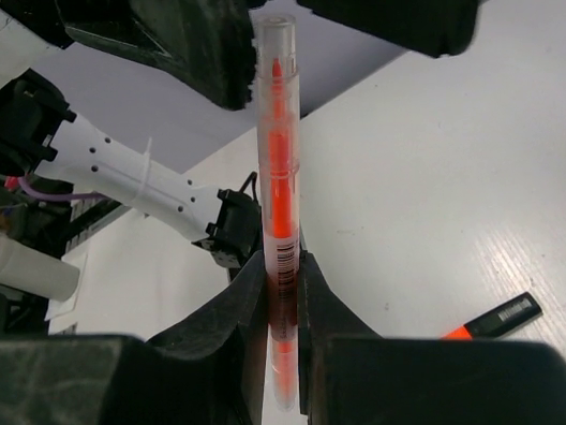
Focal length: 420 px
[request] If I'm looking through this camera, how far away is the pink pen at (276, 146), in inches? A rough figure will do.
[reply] I'd estimate 4 inches.
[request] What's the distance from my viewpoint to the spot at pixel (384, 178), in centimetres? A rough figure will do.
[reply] Around 60 centimetres.
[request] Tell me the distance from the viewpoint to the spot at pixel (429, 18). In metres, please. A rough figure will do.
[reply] The depth is 0.08 metres.
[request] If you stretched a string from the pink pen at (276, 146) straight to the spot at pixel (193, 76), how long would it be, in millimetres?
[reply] Best guess: 29 millimetres.
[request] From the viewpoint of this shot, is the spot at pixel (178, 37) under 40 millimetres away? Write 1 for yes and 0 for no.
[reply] 0
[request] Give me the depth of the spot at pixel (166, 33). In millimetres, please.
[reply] Estimated at 85 millimetres.
